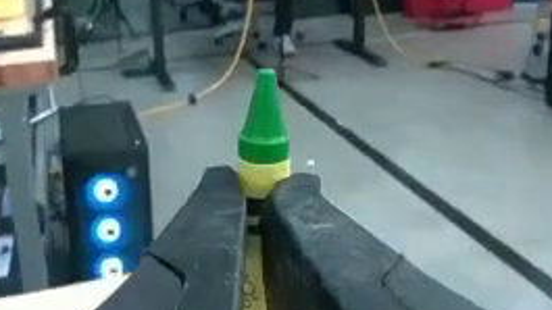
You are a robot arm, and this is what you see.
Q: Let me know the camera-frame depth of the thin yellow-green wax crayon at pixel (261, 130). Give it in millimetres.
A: 101 millimetres
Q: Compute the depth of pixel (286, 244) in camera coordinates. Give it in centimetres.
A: 8.8 centimetres
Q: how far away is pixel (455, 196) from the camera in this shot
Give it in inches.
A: 99.5 inches
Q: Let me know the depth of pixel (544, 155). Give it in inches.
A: 112.1 inches
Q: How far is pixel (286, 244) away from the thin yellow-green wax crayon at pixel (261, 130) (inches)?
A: 0.8 inches
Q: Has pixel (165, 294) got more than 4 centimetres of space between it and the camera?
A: Yes
